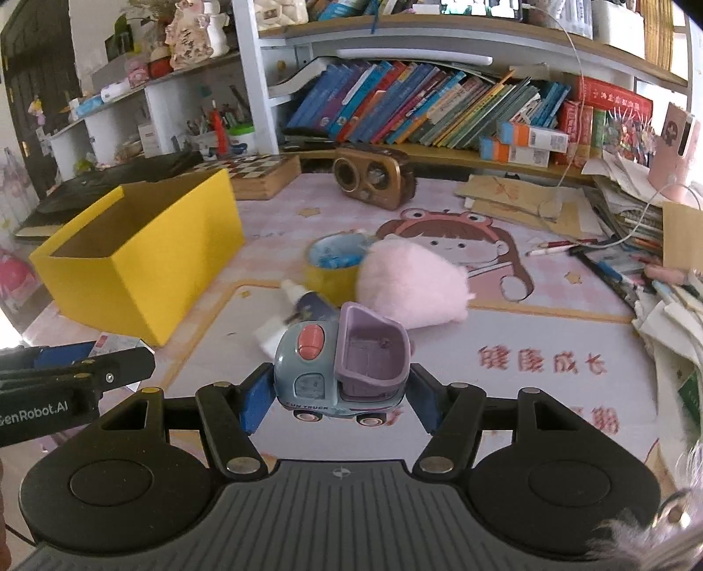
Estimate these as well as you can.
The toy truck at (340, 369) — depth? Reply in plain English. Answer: The depth of the toy truck at (340, 369) is 0.108 metres.
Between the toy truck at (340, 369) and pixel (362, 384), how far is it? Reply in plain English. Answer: As the crow flies, pixel (362, 384) to the toy truck at (340, 369) is 0.009 metres.
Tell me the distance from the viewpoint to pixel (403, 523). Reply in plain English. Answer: From where the picture was taken, pixel (403, 523) is about 0.041 metres away.
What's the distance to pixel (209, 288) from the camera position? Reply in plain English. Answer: The camera sees pixel (209, 288) at a depth of 0.383 metres.
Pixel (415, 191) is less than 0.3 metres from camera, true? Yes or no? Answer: No
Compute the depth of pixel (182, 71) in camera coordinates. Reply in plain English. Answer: Seen from the camera, pixel (182, 71) lies at a depth of 0.618 metres.
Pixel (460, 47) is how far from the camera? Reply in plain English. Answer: The range from the camera to pixel (460, 47) is 0.524 metres.
